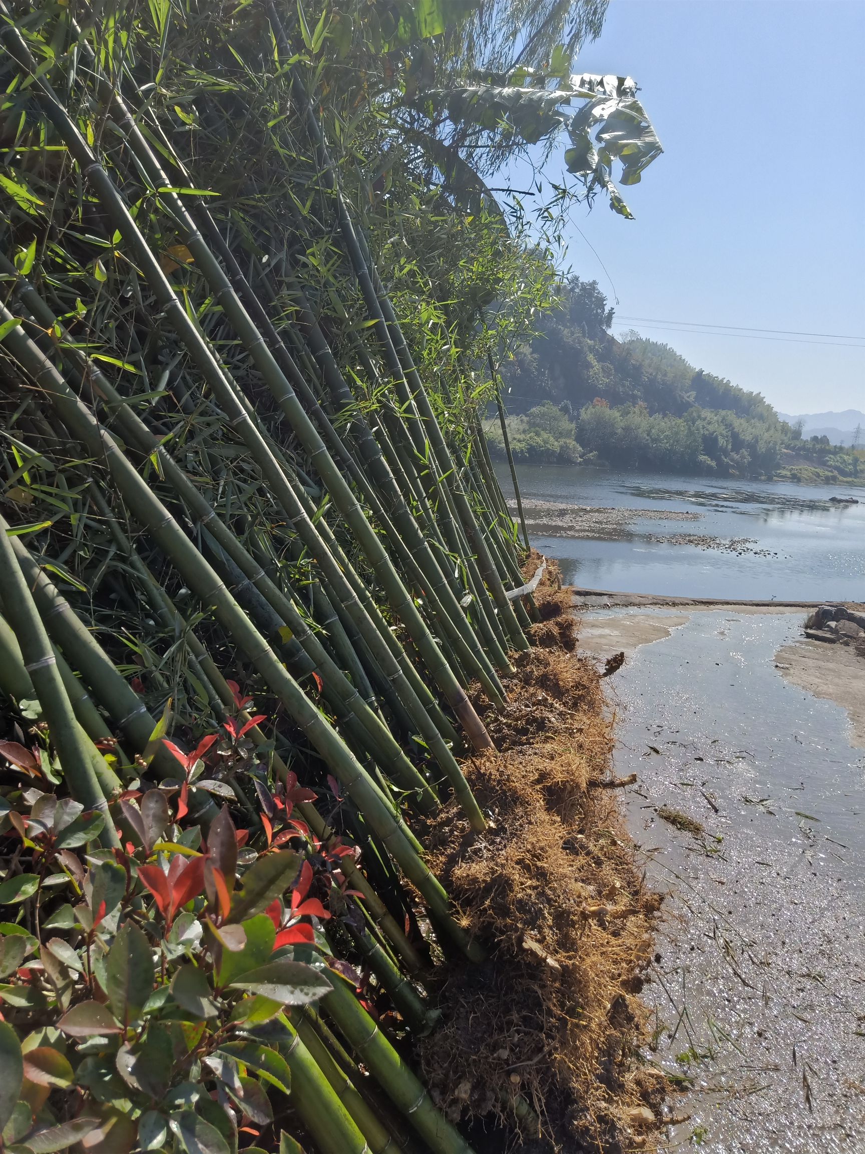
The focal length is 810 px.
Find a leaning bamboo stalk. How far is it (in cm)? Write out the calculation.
Position in the image: (271, 381)
Endpoints: (50, 113), (483, 746)
Size in the image = √((483 - 50)² + (746 - 113)²) = 767 px
Real size ≈ 314.5 cm
Depth = focal length × real size / size in the image = 810 × 314.5 / 767 = 332.1 cm
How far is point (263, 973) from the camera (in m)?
1.97
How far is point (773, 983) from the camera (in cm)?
473.8
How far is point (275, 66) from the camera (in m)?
3.44
